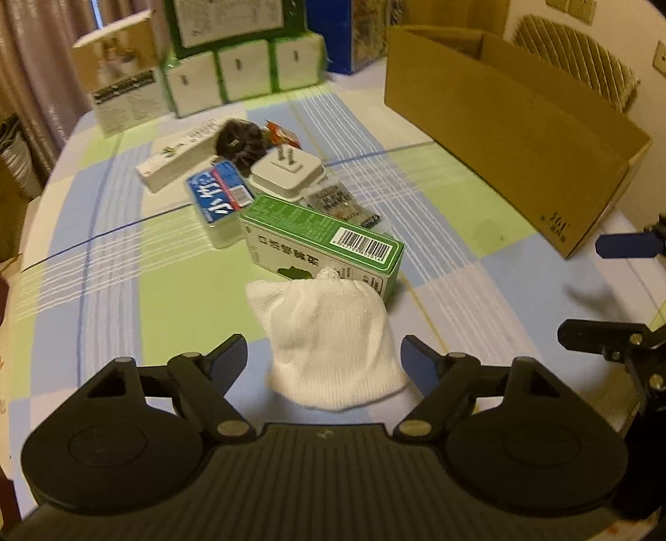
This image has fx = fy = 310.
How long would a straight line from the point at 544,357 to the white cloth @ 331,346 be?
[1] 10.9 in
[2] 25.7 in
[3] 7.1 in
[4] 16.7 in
3
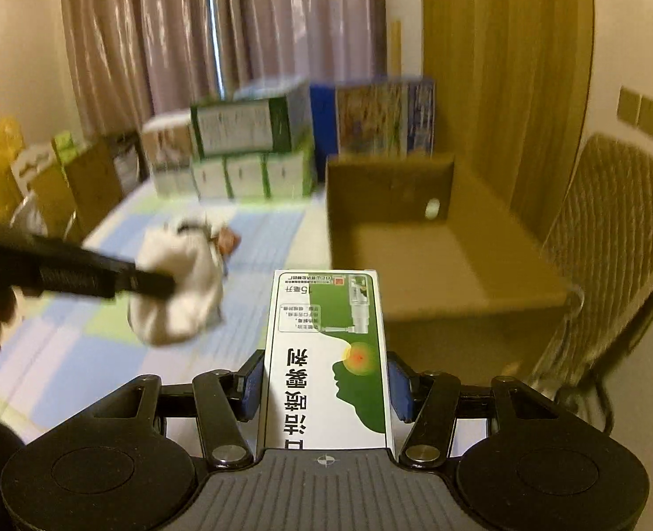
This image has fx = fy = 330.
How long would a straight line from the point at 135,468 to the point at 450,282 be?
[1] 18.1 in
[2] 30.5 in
1
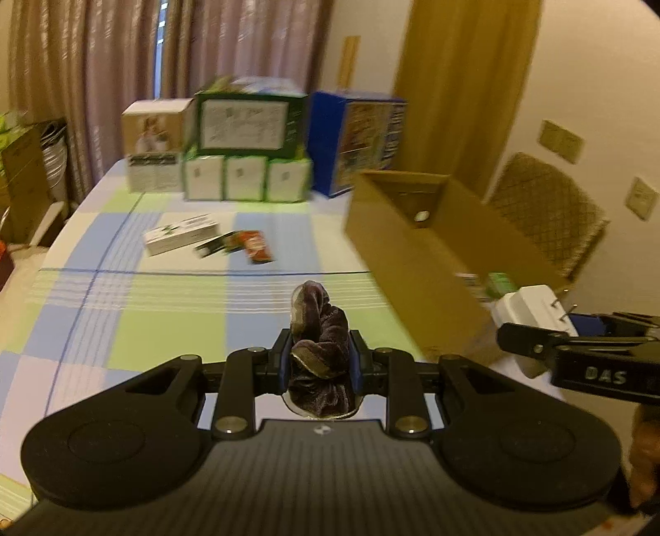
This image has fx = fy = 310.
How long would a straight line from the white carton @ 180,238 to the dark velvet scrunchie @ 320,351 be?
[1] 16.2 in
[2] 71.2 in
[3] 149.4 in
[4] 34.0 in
1
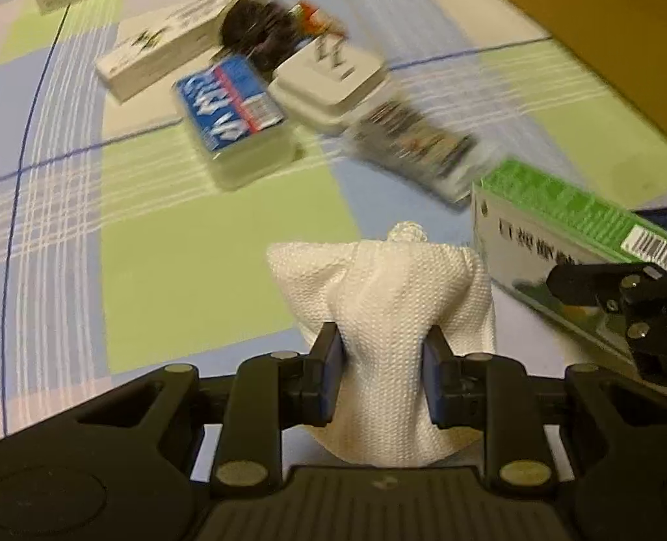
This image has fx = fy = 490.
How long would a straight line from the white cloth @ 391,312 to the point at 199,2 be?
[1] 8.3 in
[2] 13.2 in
2
